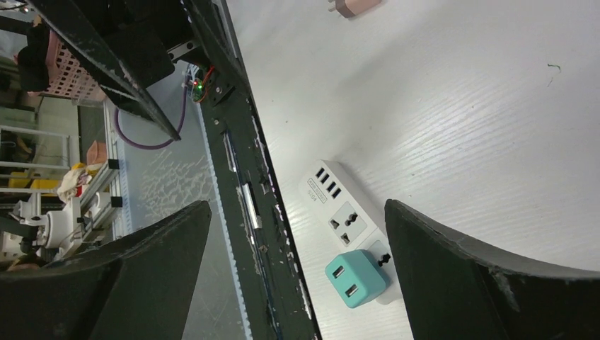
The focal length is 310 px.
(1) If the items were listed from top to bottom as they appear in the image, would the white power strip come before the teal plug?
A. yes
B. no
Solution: A. yes
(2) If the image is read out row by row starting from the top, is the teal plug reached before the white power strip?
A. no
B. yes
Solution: A. no
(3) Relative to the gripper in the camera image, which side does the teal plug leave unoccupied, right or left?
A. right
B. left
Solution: B. left
